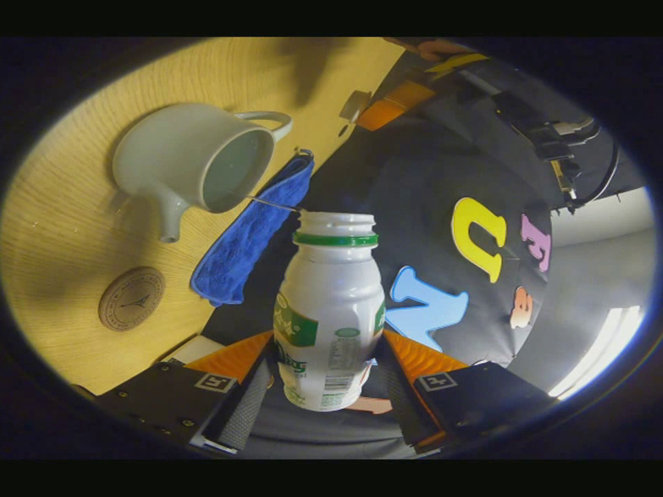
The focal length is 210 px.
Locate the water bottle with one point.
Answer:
[331, 310]

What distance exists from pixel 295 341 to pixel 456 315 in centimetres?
59.5

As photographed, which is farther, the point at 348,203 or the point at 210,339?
the point at 348,203

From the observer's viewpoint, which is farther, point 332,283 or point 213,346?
point 213,346

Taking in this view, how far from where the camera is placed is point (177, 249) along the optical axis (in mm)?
176

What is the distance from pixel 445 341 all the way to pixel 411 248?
1.122 feet

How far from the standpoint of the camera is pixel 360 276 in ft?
0.33

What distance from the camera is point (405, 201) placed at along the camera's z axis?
0.55 meters

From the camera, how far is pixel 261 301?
1.409 feet

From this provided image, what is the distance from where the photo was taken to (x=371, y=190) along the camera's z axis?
1.804 ft

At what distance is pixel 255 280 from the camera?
438mm

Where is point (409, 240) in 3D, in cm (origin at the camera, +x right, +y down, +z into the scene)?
(21.1, -2.8, 53.9)

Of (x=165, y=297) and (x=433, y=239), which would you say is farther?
(x=433, y=239)

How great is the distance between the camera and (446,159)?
1.773ft

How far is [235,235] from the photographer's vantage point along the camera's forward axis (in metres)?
0.27

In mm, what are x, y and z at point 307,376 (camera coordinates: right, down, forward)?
(-12, 87, 102)

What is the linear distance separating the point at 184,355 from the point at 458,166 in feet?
3.06

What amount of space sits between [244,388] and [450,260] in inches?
23.87
